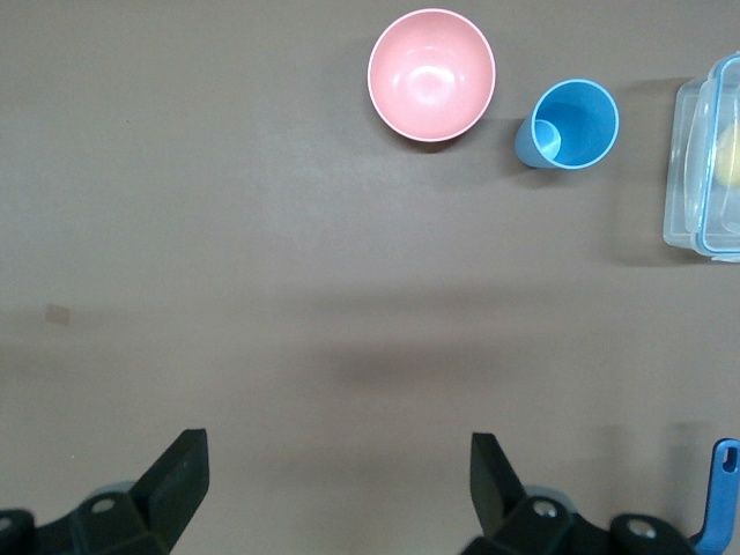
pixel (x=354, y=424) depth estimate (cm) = 58.1
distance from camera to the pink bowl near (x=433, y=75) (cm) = 51.1
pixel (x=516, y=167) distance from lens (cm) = 53.5
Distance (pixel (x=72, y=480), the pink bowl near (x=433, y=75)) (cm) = 70.2
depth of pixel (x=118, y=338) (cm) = 57.4
